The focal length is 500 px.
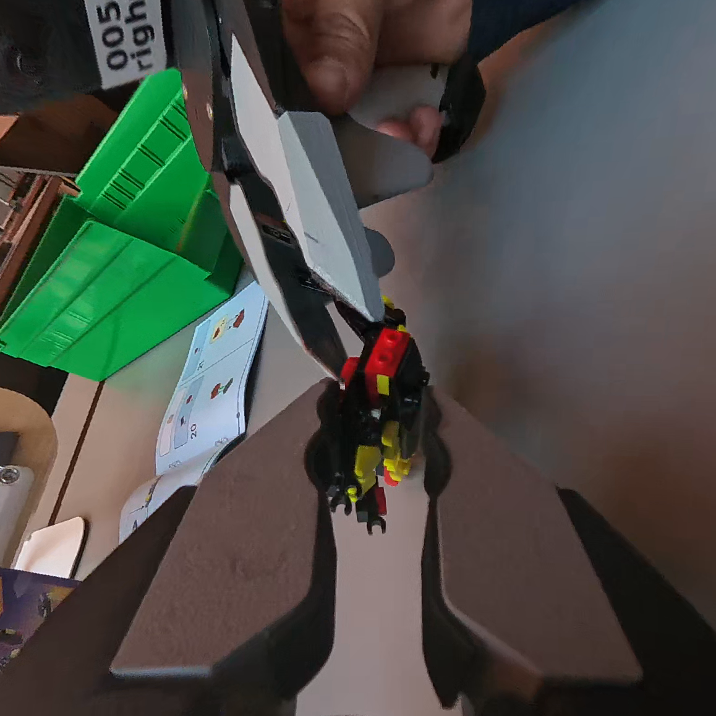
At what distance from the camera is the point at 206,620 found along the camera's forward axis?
66 millimetres

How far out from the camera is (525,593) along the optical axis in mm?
68

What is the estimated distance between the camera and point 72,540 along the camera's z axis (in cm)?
39.1

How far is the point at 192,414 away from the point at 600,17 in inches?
11.75

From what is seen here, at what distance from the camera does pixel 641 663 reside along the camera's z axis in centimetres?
5.7

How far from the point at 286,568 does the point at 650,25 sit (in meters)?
0.24

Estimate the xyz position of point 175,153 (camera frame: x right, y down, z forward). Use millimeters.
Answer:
(-175, -188, 531)

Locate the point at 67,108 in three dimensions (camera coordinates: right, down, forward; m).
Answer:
(-0.459, -0.379, 0.894)

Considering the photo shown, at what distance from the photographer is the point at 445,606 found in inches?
2.61

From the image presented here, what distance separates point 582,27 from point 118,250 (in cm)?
29.0

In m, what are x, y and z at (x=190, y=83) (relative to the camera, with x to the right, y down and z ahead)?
(-0.068, -0.107, 0.228)

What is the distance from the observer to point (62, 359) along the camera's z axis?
1.686 ft

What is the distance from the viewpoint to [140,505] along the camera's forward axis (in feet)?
0.98

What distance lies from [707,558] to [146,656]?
0.383 ft

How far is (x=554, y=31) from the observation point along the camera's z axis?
256 millimetres

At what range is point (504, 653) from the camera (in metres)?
0.06
